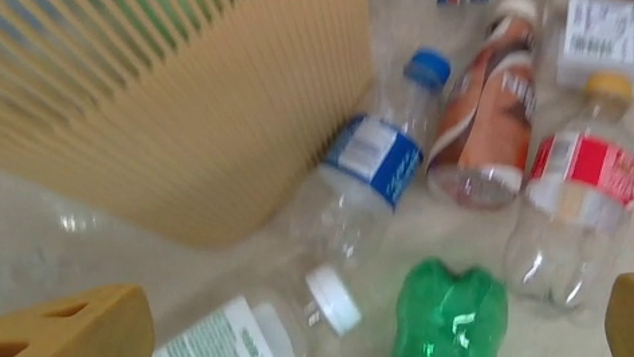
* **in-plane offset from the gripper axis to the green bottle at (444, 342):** Right by 1 in, down by 6 in
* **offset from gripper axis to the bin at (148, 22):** Left by 3 in, up by 1 in
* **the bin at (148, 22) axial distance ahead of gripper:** 4 in
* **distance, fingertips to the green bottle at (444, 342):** 8 in
